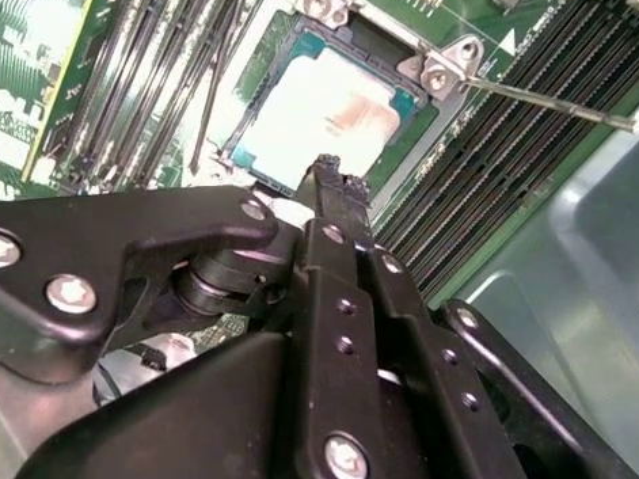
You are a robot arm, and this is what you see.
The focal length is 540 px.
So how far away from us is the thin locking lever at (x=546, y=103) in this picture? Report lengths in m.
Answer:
~0.139 meters
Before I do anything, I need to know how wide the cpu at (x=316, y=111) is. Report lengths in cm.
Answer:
~4.4 centimeters
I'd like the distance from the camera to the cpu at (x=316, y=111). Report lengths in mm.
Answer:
~181 millimeters
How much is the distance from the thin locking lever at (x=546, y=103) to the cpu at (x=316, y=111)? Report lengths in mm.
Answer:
~71 millimeters
